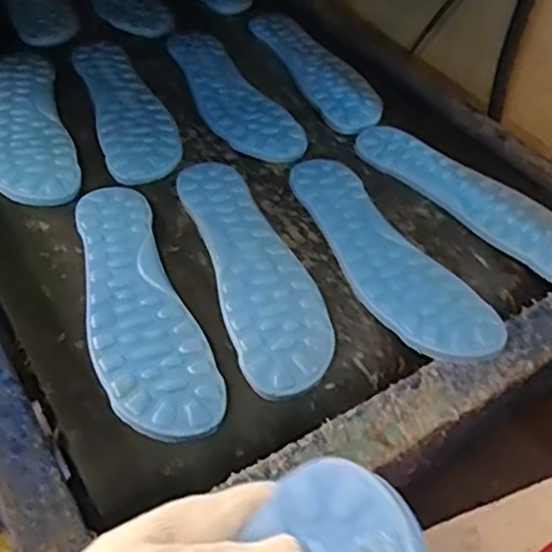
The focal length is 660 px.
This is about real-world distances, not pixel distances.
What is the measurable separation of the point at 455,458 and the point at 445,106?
379 mm

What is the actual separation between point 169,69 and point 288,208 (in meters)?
0.24

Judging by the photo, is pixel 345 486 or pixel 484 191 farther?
pixel 484 191

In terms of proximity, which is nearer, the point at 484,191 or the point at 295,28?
the point at 484,191

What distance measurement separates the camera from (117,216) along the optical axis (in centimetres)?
55.9

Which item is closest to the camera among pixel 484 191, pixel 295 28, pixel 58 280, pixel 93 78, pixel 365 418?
pixel 365 418

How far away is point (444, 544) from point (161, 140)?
1.438 ft

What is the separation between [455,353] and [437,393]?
0.114 ft

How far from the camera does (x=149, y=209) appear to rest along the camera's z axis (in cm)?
58.2

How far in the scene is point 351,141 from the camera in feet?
2.27

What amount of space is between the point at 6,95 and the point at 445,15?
49.5 centimetres

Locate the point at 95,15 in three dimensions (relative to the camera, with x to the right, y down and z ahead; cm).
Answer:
(-22.6, -32.5, 79.2)

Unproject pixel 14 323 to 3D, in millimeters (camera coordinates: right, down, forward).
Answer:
(-196, 36, 484)

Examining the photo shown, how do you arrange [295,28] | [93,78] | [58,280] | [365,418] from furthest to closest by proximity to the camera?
[295,28] → [93,78] → [58,280] → [365,418]

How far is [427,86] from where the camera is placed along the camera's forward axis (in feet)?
2.48

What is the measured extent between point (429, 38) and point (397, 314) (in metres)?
0.41

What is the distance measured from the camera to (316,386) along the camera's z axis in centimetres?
49.4

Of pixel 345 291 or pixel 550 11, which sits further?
pixel 550 11

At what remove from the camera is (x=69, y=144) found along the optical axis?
626mm

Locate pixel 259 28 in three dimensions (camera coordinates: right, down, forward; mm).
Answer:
(-20, -312, 810)

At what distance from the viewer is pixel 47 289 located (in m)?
0.51

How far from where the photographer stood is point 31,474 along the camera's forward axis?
414mm

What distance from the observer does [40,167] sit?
60.1cm
